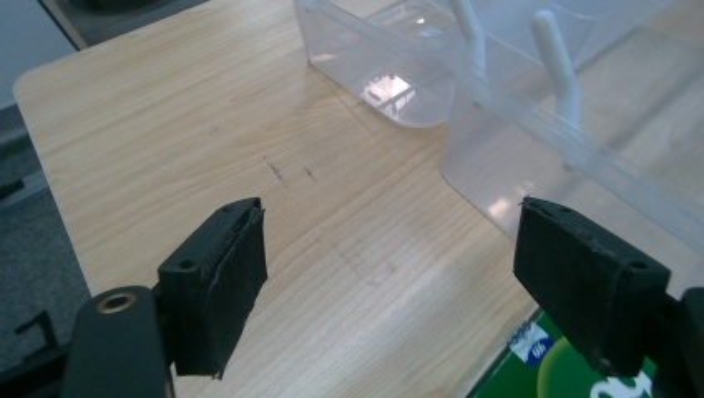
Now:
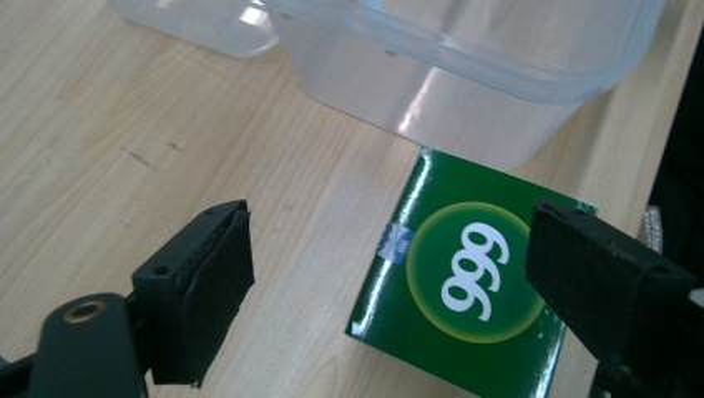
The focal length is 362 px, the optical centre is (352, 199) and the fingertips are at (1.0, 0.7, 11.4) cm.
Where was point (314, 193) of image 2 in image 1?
[421, 265]
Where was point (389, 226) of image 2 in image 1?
[527, 324]
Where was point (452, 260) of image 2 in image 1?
[591, 390]
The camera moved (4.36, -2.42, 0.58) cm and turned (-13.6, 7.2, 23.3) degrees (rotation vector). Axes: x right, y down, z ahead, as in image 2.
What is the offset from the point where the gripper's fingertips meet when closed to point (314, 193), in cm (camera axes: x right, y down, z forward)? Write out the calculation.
Match in image 1: (421, 265)
Lens distortion: small
With the camera's turn undone = (421, 265) rotated by (13.6, -7.2, -23.3) degrees = (378, 157)
Shift in x = 378 - 314 = 64 px
Pixels from centre = 378 - 352 = 26 px
Depth = (focal length * move right - pixels from centre * move ahead) / shift = (362 * 4.36 - 26 * 0.58) / 64 = (1578.32 - 15.08) / 64 = 1563.24 / 64 = 24.4 cm
Right of the camera = (x - centre x) * depth / focal length = (314 - 352) * 24.4 / 362 = -2.6 cm
Down from the camera = (y - centre y) * depth / focal length = (193 - 199) * 24.4 / 362 = -0.4 cm
Offset = (right, down, depth) - fingertips = (-2.6, -0.4, 24.4) - (1.0, 0.7, 11.4) = (-3.6, -1.1, 13.0) cm
Between the fingers? no
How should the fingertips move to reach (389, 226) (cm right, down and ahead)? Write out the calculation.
Match in image 1: (527, 324)
Lens distortion: small
With the camera's turn undone = (527, 324) rotated by (13.6, -7.2, -23.3) degrees = (486, 169)
Shift in x = 486 - 389 = 97 px
Pixels from centre = 486 - 352 = 134 px
Depth = (focal length * move right - pixels from centre * move ahead) / shift = (362 * 4.36 - 134 * 0.58) / 97 = (1578.32 - 77.72) / 97 = 1500.6 / 97 = 15.5 cm
Right of the camera = (x - centre x) * depth / focal length = (389 - 352) * 15.5 / 362 = 1.6 cm
Down from the camera = (y - centre y) * depth / focal length = (226 - 199) * 15.5 / 362 = 1.2 cm
Offset = (right, down, depth) - fingertips = (1.6, 1.2, 15.5) - (1.0, 0.7, 11.4) = (0.6, 0.5, 4.1) cm
Between the fingers? no
